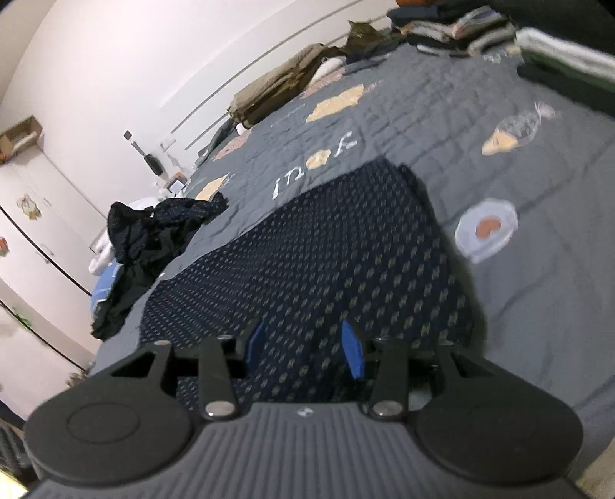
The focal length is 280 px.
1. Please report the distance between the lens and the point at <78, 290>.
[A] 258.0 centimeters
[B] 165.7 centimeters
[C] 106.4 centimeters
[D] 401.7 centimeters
B
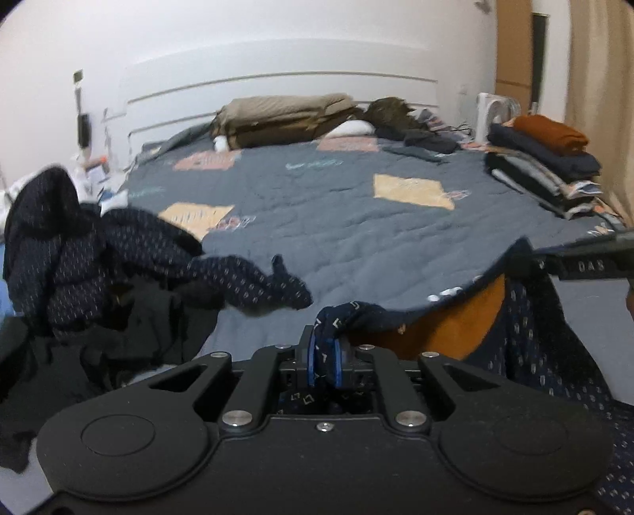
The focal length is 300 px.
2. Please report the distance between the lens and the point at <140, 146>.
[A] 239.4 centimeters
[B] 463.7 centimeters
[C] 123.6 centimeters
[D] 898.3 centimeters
C
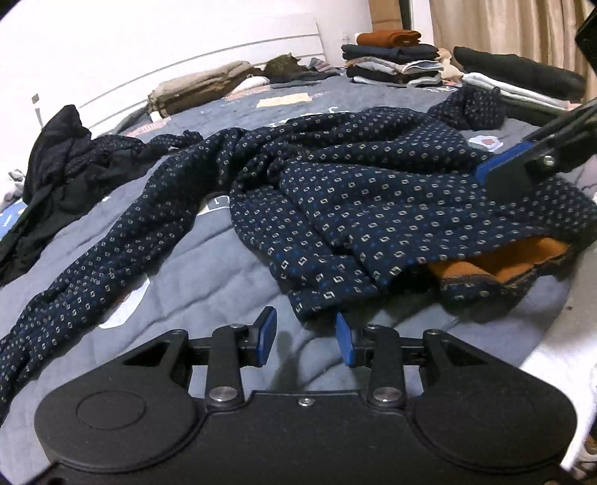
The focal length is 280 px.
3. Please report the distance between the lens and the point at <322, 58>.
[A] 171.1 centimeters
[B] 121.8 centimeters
A
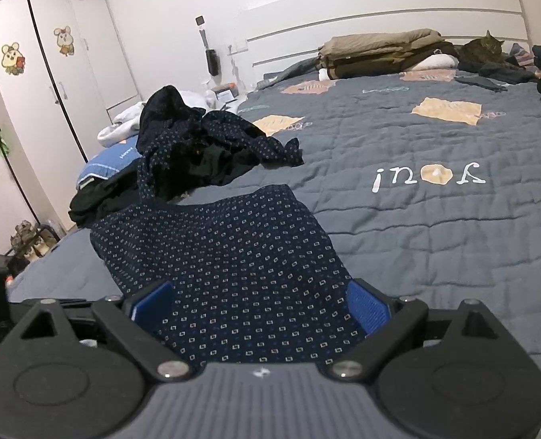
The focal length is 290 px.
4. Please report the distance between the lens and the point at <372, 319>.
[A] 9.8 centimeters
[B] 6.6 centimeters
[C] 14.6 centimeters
A
